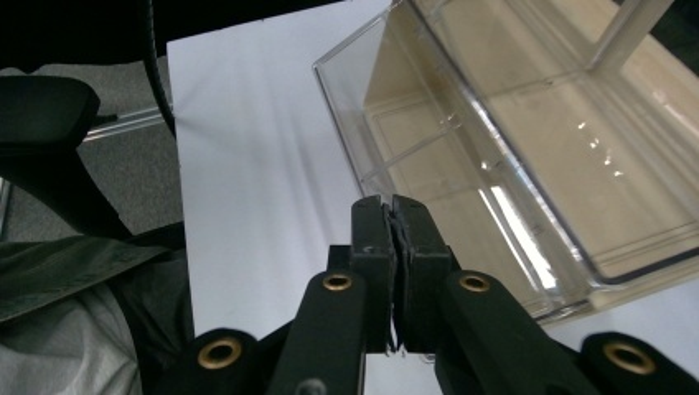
In this image, the depth of the point at column 497, row 267 is roughly 31 centimetres.
Of the point at column 582, row 331 and the point at column 103, row 308, the one sitting further away is the point at column 103, row 308.
The segment joining the point at column 103, row 308 and the point at column 304, row 173 has a length of 29 centimetres.
The segment joining the point at column 201, row 278 and the point at column 497, row 267 has a length of 26 centimetres.
The distance from the camera to the point at column 201, row 278 is 32 centimetres.
From where the picture was taken, the point at column 643, row 104 is about 21 centimetres away.
The point at column 154, row 190 is farther from the camera than the point at column 304, row 173 by 82 centimetres.
